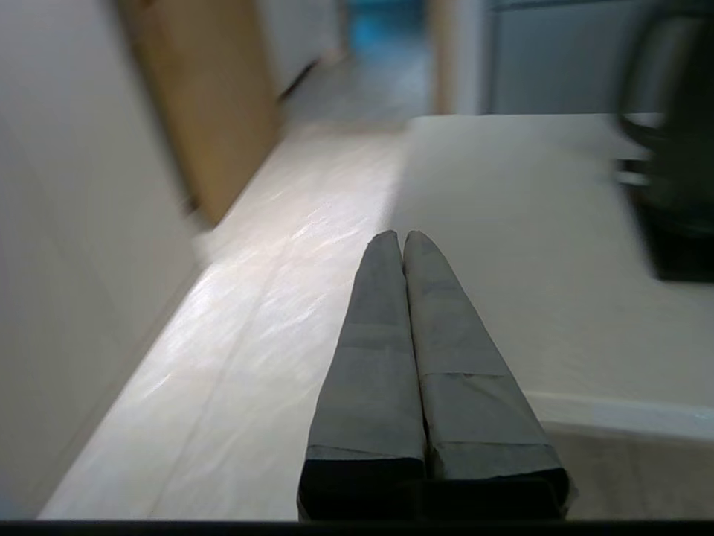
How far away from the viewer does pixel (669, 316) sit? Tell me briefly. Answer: The depth is 47.2 cm.
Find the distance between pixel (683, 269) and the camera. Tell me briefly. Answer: Close to 49.8 cm.
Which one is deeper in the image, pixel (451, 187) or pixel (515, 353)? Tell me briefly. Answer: Looks like pixel (451, 187).
